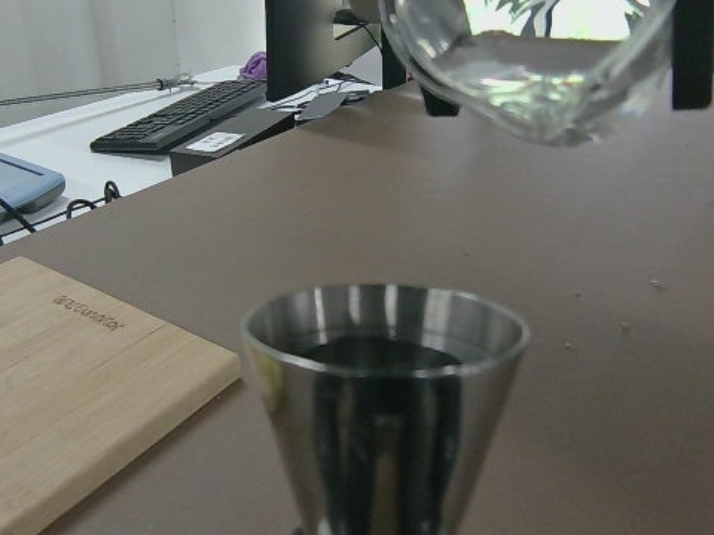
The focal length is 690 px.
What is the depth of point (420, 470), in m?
0.105
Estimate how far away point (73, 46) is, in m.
2.502
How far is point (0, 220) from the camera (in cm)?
88.6
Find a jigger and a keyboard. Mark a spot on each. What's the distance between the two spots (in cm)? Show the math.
Jigger: at (384, 381), depth ~ 10.0 cm
Keyboard: at (159, 131), depth ~ 116.7 cm
Difference across the image ~ 30.7 cm
Depth difference = 116.7 - 10.0 = 106.7 cm
Straight-line distance = sqrt(difference across the image**2 + depth difference**2) = sqrt(30.7**2 + 106.7**2) = 111.0 cm
